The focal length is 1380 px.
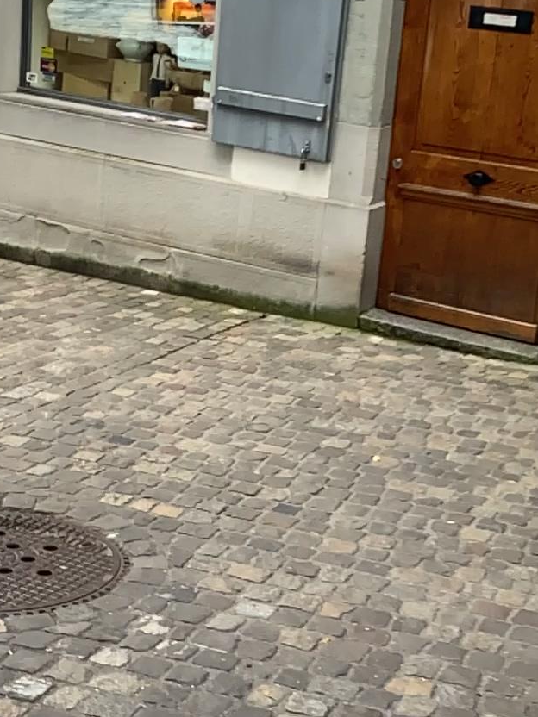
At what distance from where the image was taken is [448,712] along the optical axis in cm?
299

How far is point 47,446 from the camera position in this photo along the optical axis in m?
4.54

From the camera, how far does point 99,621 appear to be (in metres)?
3.32

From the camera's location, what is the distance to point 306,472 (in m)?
4.50

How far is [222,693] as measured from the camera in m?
3.01

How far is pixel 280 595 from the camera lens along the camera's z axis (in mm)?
3555

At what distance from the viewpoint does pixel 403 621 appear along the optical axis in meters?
3.45
